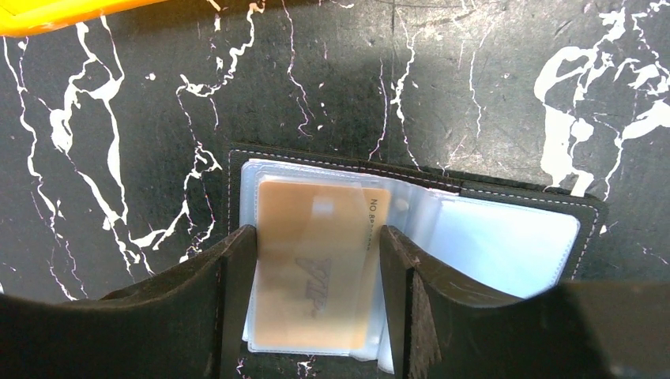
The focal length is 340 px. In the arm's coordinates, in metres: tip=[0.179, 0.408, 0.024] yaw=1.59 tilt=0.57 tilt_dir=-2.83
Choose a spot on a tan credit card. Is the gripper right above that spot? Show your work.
Tan credit card: pixel (319, 223)
Where the gripper would land: (317, 233)
Error right in the picture ≈ 0.001 m
Error up in the picture ≈ 0.006 m
Picture right, in the arm's axes = (cos(yaw), sin(yaw)) = (cos(1.59), sin(1.59)) = (-0.019, 1.000)
Picture up, in the arm's axes = (-sin(yaw), cos(yaw)) = (-1.000, -0.019)
Move = error right * picture right + error up * picture up = 0.001 * (-0.019, 1.000) + 0.006 * (-1.000, -0.019) = (-0.006, 0.001) m
New position = tip + move = (0.179, 0.408) + (-0.006, 0.001) = (0.173, 0.409) m
Length of the move = sqrt((-0.006)^2 + 0.001^2) = 0.006 m
Lined up (within 0.02 m)? 0.006 < 0.02, so yes
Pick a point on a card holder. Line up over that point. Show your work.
Card holder: pixel (508, 232)
Where the gripper would land: (317, 233)
Error right in the picture ≈ 0.078 m
Error up in the picture ≈ 0.005 m
Picture right, in the arm's axes = (cos(yaw), sin(yaw)) = (cos(1.59), sin(1.59)) = (-0.019, 1.000)
Picture up, in the arm's axes = (-sin(yaw), cos(yaw)) = (-1.000, -0.019)
Move = error right * picture right + error up * picture up = 0.078 * (-0.019, 1.000) + 0.005 * (-1.000, -0.019) = (-0.006, 0.078) m
New position = tip + move = (0.179, 0.408) + (-0.006, 0.078) = (0.173, 0.486) m
Length of the move = sqrt((-0.006)^2 + 0.078^2) = 0.078 m
Lined up before moving (within 0.02 m)? 0.078 >= 0.02, so no
